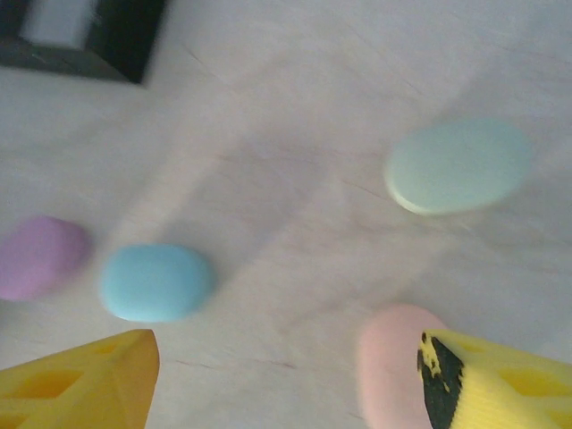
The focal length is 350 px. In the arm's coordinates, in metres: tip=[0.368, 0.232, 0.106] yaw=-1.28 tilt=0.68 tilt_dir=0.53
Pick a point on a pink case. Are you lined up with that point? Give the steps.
Pink case: at (393, 362)
Where the gripper would land if lowered straight down: (322, 317)
Error right in the picture ~ 0.033 m
Error up in the picture ~ -0.016 m
Picture right, in the arm's axes = (cos(yaw), sin(yaw)) = (cos(-1.28), sin(-1.28)) = (0.287, -0.958)
Picture up, in the arm's axes = (-sin(yaw), cos(yaw)) = (0.958, 0.287)
Move = error right * picture right + error up * picture up = 0.033 * (0.287, -0.958) + (-0.016) * (0.958, 0.287) = (-0.006, -0.036) m
Goal = tip + move = (0.368, 0.232) + (-0.006, -0.036) = (0.362, 0.196) m
Length of the move = sqrt((-0.006)**2 + (-0.036)**2) = 0.036 m
Lined up (within 0.02 m)? 0.036 >= 0.02, so no
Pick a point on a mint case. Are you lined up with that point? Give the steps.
Mint case: at (458, 166)
Where the gripper would land if lowered straight down: (322, 317)
Error right in the picture ~ 0.066 m
Error up in the picture ~ 0.068 m
Picture right, in the arm's axes = (cos(yaw), sin(yaw)) = (cos(-1.28), sin(-1.28)) = (0.287, -0.958)
Picture up, in the arm's axes = (-sin(yaw), cos(yaw)) = (0.958, 0.287)
Move = error right * picture right + error up * picture up = 0.066 * (0.287, -0.958) + 0.068 * (0.958, 0.287) = (0.084, -0.044) m
Goal = tip + move = (0.368, 0.232) + (0.084, -0.044) = (0.452, 0.188) m
Length of the move = sqrt(0.084**2 + (-0.044)**2) = 0.095 m
Lined up (within 0.02 m)? 0.095 >= 0.02, so no
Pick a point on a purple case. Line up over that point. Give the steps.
Purple case: at (40, 257)
Where the gripper would land if lowered straight down: (322, 317)
Error right in the picture ~ -0.160 m
Error up in the picture ~ 0.035 m
Picture right, in the arm's axes = (cos(yaw), sin(yaw)) = (cos(-1.28), sin(-1.28)) = (0.287, -0.958)
Picture up, in the arm's axes = (-sin(yaw), cos(yaw)) = (0.958, 0.287)
Move = error right * picture right + error up * picture up = -0.160 * (0.287, -0.958) + 0.035 * (0.958, 0.287) = (-0.012, 0.163) m
Goal = tip + move = (0.368, 0.232) + (-0.012, 0.163) = (0.356, 0.395) m
Length of the move = sqrt((-0.012)**2 + 0.163**2) = 0.163 m
Lined up already (within 0.02 m)? 0.163 >= 0.02, so no
